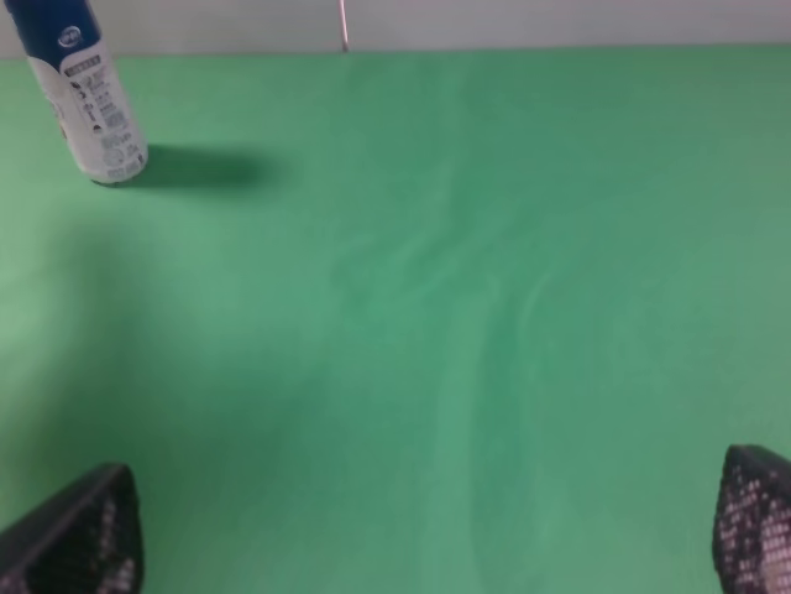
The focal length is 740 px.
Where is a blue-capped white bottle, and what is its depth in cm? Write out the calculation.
Pixel: (69, 58)
Opposite edges: (48, 97), (115, 69)
Size in the image = sqrt((115 - 48)^2 + (97 - 69)^2) = 73 px
True size ≈ 4.6 cm
Depth = focal length * true size / size in the image = 740 * 4.6 / 73 = 46.6 cm
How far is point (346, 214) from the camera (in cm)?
51.8
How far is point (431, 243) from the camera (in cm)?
49.6
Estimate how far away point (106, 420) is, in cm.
41.3
